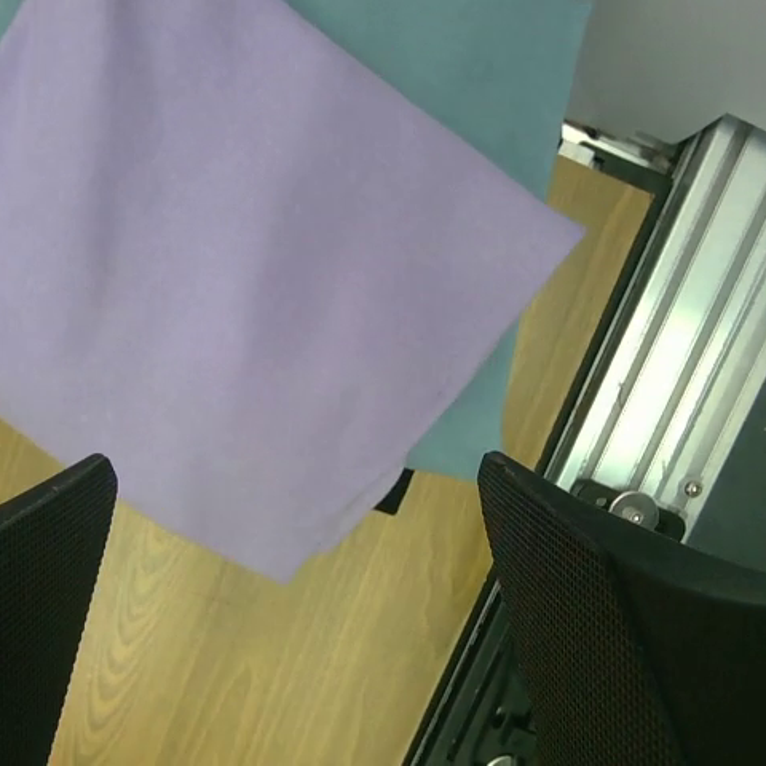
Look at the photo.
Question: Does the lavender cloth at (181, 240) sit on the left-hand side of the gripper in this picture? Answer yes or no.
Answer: Yes.

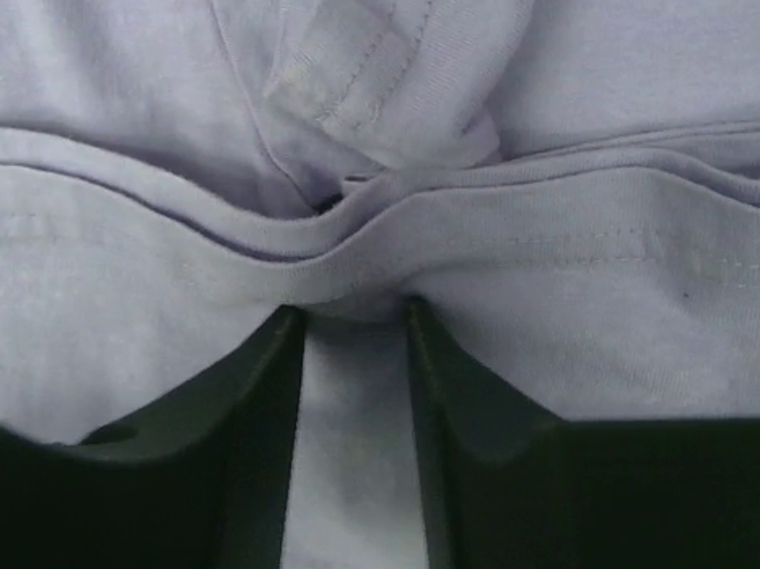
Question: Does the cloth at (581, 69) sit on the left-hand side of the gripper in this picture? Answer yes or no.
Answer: No.

